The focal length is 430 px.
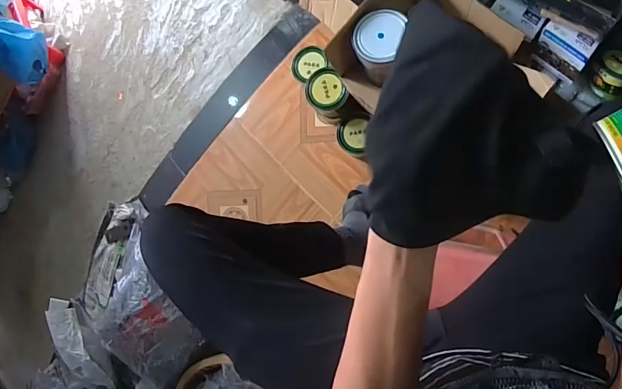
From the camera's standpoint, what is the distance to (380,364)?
360mm

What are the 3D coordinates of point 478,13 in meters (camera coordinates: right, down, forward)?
(0.291, -0.330, 0.683)

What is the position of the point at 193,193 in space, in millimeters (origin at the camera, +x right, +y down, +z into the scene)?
(-339, 8, 1187)

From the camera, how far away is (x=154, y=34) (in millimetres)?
1323

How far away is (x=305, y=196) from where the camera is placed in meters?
1.103

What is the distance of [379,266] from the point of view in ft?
1.167

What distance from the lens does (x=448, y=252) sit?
64.9 centimetres

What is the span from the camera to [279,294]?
0.584 m

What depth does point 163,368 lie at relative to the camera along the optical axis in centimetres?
93.7

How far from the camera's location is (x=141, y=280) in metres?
0.952

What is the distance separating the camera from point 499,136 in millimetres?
275

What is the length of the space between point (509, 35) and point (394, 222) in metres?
0.542

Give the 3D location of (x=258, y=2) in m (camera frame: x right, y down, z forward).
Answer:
(-0.192, -0.557, 1.213)
